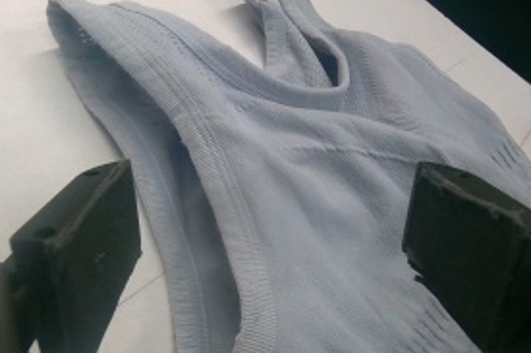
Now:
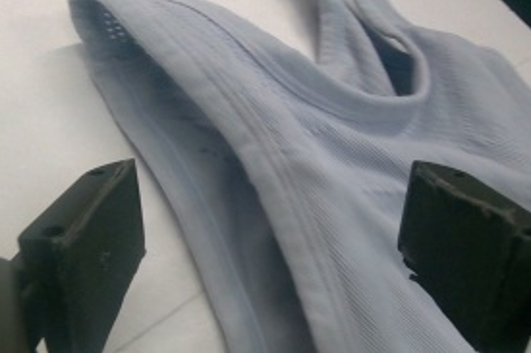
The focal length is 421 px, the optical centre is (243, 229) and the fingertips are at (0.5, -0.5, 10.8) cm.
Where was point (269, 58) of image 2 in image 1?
[207, 53]
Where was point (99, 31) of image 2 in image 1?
[73, 36]
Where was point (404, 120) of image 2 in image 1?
[329, 106]
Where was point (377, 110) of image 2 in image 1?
[301, 98]
